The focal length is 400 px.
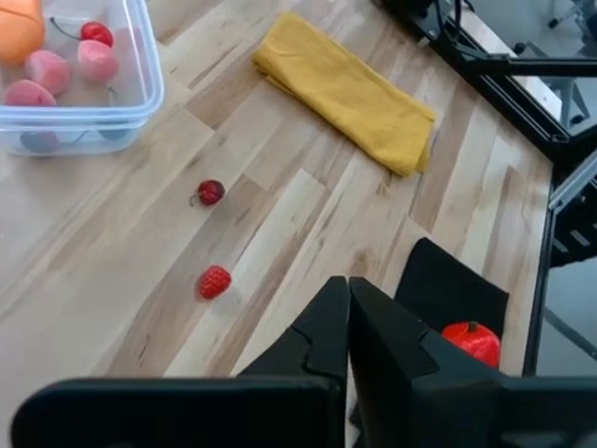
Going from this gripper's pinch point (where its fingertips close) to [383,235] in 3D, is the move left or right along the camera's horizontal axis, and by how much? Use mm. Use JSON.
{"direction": "right", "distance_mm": 80}

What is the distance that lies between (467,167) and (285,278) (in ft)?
1.108

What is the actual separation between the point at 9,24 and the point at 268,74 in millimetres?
230

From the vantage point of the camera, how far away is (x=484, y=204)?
54.9cm

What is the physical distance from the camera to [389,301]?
0.284ft

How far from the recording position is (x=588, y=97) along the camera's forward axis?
2828mm

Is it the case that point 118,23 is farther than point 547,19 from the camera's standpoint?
No

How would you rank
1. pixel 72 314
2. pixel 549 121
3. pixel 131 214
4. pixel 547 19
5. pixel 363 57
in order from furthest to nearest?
pixel 547 19, pixel 549 121, pixel 363 57, pixel 131 214, pixel 72 314

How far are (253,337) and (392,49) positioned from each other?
0.459 metres

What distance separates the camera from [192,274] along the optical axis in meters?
0.341

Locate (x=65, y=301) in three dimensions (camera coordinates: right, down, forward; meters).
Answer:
(-0.167, 0.056, 0.295)

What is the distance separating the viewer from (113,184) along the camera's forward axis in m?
0.339

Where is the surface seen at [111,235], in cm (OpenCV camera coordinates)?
(-14.8, 0.9, 32.4)

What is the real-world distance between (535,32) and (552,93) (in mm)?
2694

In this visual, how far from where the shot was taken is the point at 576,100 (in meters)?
2.774

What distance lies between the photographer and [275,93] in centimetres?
45.2

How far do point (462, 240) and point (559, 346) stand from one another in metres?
1.820

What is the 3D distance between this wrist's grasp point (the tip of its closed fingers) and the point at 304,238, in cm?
29.3

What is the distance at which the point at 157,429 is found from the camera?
3.5 centimetres

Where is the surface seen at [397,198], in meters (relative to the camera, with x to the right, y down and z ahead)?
(0.119, -0.030, 0.479)

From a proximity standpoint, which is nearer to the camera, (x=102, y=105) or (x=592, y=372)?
(x=102, y=105)

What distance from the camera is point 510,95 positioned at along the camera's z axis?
2.175 ft

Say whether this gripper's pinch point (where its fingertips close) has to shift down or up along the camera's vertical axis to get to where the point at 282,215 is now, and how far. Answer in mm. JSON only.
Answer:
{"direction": "up", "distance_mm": 28}

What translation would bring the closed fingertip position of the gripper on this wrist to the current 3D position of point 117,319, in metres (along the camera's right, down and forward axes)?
(-0.150, 0.051, 0.197)

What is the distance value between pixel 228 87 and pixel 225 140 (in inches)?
2.53

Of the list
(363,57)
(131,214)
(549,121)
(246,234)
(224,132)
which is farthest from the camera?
(549,121)

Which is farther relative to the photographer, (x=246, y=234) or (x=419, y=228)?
(x=419, y=228)
